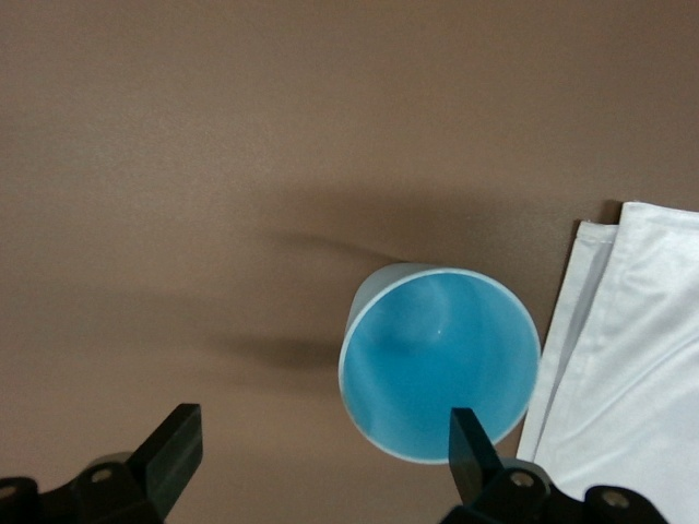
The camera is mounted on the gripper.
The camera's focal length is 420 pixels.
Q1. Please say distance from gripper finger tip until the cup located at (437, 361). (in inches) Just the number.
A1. 3.3

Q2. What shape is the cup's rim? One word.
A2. Round

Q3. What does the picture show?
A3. A cup with a blue inside and a folded white cloth lie on a plain brown surface, with two black gripper fingers at the bottom edge.

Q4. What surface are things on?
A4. A plain brown surface

